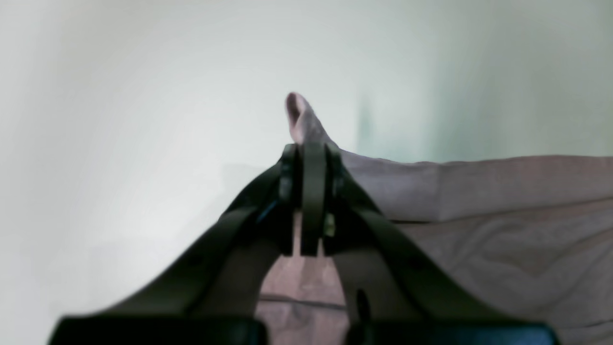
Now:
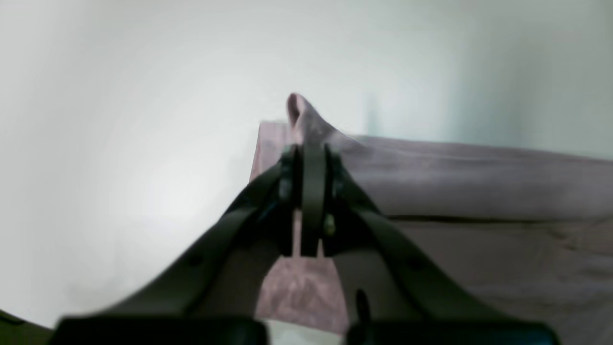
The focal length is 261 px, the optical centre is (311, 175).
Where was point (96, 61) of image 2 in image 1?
[53, 154]
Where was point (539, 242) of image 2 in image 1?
hidden
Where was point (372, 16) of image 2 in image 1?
[342, 105]
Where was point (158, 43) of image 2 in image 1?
[122, 134]
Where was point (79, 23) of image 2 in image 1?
[36, 115]
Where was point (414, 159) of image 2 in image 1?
hidden
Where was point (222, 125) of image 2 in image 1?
[190, 219]
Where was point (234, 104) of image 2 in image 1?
[203, 196]
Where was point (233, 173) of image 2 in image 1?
hidden
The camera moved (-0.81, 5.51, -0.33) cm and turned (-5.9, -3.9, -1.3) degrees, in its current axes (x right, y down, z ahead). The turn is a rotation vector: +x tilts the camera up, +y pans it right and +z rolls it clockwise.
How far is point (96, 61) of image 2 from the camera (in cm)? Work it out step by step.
Same point in image 1: (53, 154)
Lens distortion: small
Without the rotation = (53, 154) rotated by (5.9, 3.9, 1.3) degrees = (83, 123)
Shift in y = 123 - 61 = 62 px
Pixels from centre = 123 - 175 = -52 px
Depth = (focal length · move down - pixels from centre · move ahead) / shift = (261 · 5.51 - (-52) · (-0.33)) / 62 = (1438.11 - 17.16) / 62 = 1420.95 / 62 = 22.9 cm
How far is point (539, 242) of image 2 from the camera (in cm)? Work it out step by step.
Same point in image 1: hidden, so can't triangulate
Depth by eye ≈ 21.3 cm
